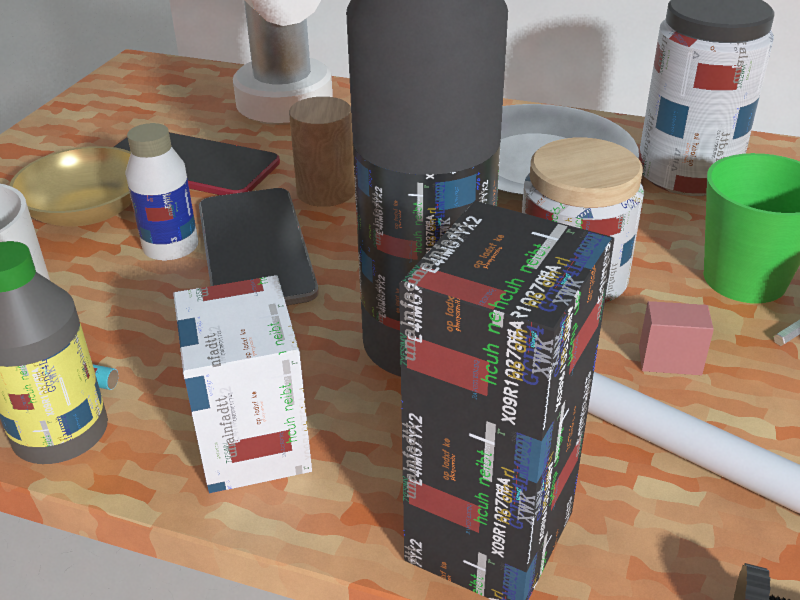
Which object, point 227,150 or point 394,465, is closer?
point 394,465

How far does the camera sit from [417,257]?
54.2 centimetres

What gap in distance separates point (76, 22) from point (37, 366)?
2660mm

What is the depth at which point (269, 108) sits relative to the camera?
886 mm

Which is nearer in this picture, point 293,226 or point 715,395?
point 715,395

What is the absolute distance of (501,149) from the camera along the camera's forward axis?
2.770ft

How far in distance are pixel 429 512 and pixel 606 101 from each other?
2.322ft

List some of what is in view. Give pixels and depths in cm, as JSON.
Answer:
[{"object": "phone", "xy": [257, 242], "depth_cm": 71.9}, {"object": "block", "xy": [675, 338], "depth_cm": 58.5}]

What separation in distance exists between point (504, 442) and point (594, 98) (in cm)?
72.8

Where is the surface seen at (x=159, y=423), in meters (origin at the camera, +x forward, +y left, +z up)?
(0.573, 0.152, -0.078)

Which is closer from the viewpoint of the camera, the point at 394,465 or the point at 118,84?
the point at 394,465

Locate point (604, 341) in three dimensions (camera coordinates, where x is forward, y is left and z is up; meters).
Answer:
(0.630, -0.142, -0.029)

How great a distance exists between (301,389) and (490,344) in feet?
0.527

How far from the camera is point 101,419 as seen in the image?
0.562 meters

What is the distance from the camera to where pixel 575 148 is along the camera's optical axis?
643mm

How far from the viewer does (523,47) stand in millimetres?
1032

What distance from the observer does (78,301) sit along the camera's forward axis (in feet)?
2.214

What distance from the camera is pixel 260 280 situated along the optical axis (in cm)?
53.1
